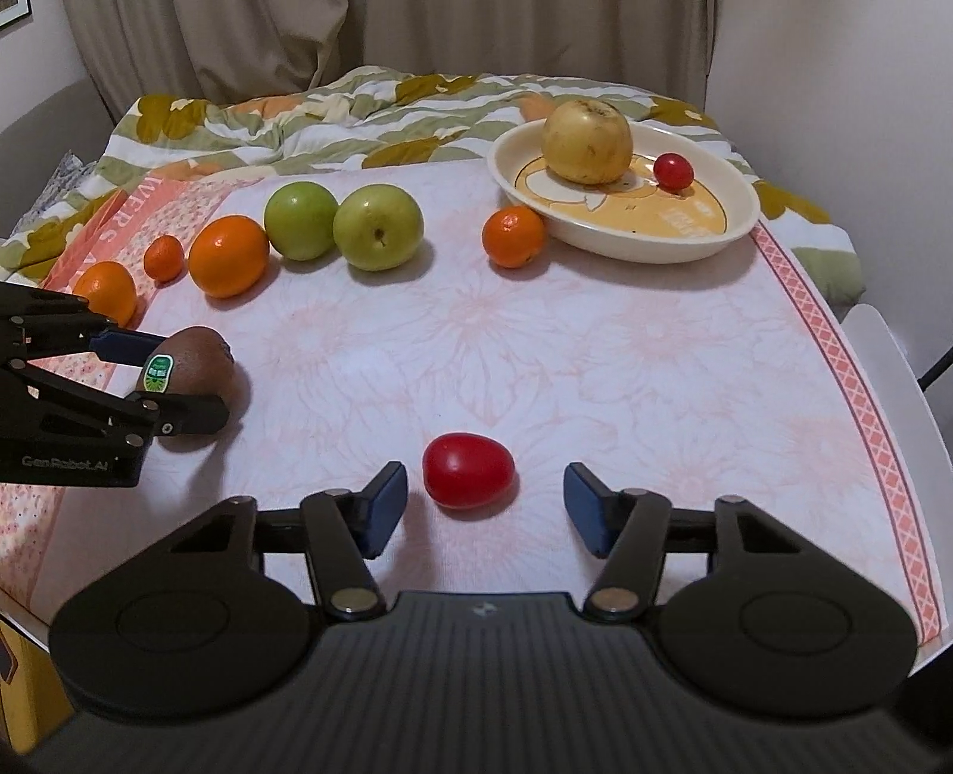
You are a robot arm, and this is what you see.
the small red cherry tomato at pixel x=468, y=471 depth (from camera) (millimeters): 159
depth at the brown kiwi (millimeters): 177
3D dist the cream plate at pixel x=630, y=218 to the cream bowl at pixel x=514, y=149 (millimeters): 108
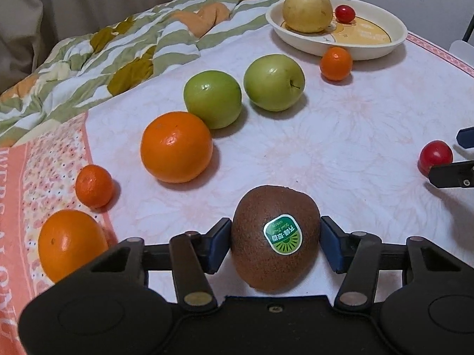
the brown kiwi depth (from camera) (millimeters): 128
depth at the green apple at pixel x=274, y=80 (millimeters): 214
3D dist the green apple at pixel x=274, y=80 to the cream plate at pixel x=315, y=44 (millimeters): 98
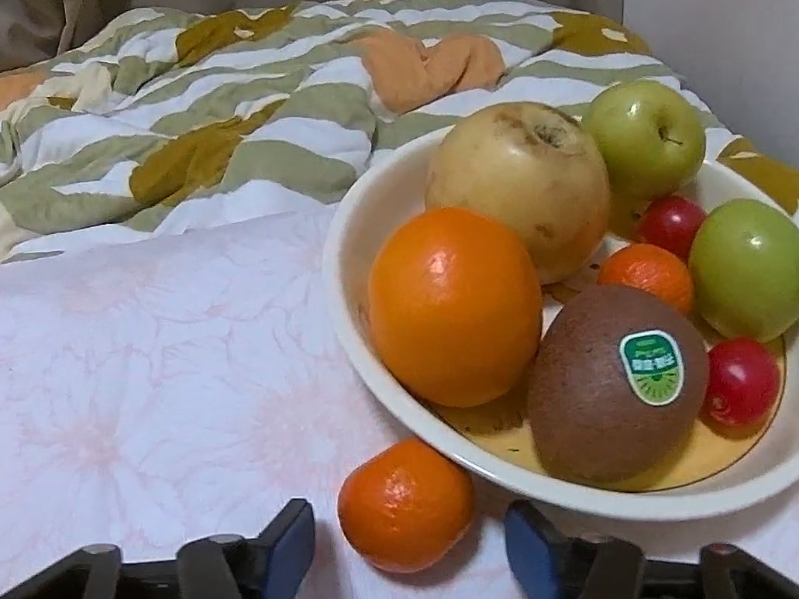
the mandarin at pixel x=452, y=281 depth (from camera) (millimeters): 154
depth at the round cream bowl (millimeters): 225
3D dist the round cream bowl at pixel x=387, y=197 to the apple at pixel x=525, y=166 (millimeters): 64
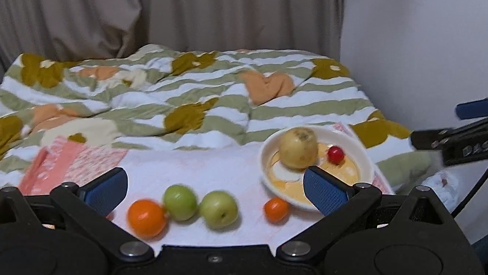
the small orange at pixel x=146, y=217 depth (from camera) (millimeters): 347
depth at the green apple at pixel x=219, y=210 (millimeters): 352
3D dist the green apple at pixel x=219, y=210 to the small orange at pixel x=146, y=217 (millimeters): 101
